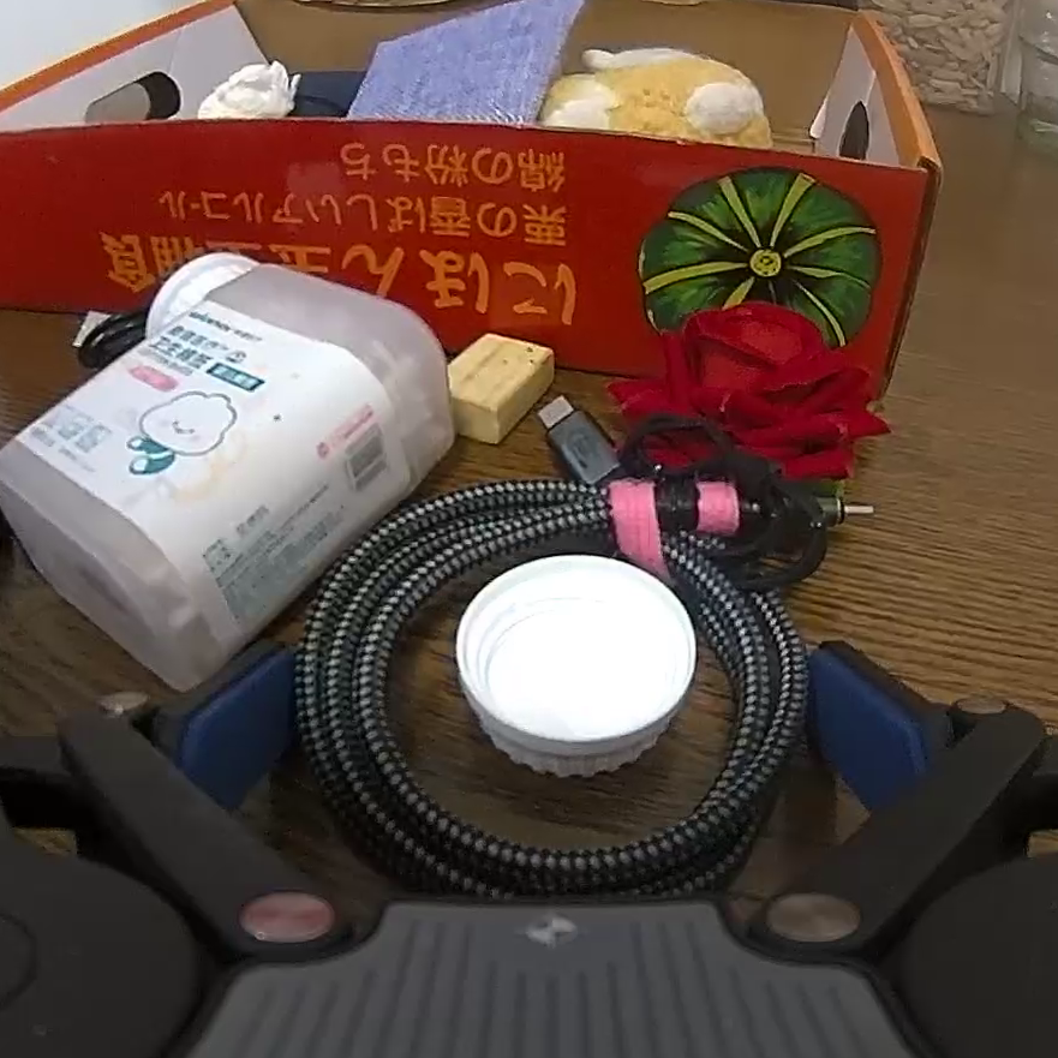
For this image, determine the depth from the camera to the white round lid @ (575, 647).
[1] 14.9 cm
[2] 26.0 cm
[1]
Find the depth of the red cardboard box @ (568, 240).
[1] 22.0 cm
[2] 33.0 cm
[1]
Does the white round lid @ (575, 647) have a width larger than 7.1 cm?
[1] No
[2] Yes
[1]
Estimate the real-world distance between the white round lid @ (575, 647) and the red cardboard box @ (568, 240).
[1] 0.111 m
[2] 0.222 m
[1]
